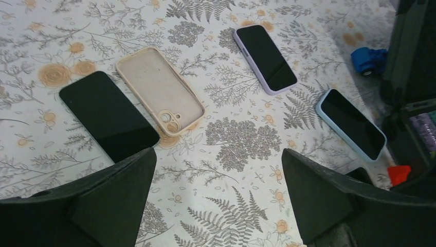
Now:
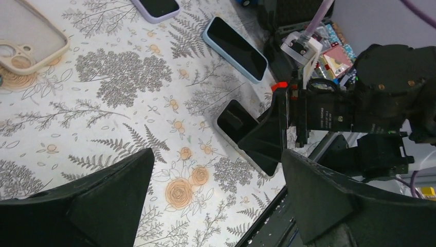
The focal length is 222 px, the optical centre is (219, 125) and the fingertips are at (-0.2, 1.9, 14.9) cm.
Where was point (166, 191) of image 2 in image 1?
out of view
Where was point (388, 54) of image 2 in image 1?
out of view
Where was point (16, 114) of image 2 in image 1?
[161, 166]
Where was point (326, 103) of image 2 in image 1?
out of view
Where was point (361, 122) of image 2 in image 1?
out of view
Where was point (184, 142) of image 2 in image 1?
[282, 214]
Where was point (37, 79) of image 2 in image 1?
[179, 140]
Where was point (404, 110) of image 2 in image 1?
out of view
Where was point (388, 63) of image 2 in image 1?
out of view
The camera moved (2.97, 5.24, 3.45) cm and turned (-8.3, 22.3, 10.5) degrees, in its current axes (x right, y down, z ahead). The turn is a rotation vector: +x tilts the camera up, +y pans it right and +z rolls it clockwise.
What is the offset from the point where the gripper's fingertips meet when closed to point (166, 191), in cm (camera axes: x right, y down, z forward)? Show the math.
Same point in image 1: out of view, so can't triangulate
Estimated depth: about 29.5 cm
Right of the camera = (x - centre x) * depth / focal length = (166 - 219) * 29.5 / 222 = -7.0 cm
Down from the camera = (y - centre y) * depth / focal length = (191 - 125) * 29.5 / 222 = 8.8 cm
From the fingertips = (right, down, depth) - fingertips = (-7.0, 8.8, 29.5) - (-0.2, 1.9, 14.9) = (-6.8, 6.9, 14.6) cm
Would the fingertips close on that exact spot? no
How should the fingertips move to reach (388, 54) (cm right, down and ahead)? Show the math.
Same point in image 1: out of view, so can't triangulate
Estimated depth: about 21.2 cm
Right of the camera: about 16.4 cm
Down from the camera: about -6.9 cm
From the fingertips = (right, down, depth) - fingertips = (16.4, -6.9, 21.2) - (-0.2, 1.9, 14.9) = (16.6, -8.8, 6.3) cm
Would the fingertips close on that exact spot? no
